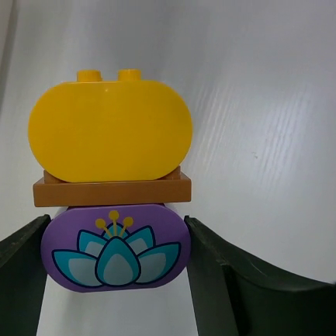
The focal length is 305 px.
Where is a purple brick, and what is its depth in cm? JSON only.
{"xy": [113, 257], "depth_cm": 12.8}
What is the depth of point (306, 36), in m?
0.247
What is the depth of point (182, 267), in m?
0.132
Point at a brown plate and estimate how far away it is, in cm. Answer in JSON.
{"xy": [111, 189], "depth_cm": 12.3}
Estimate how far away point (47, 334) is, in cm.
26.3
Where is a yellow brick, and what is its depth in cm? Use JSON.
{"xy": [109, 128], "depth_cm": 11.6}
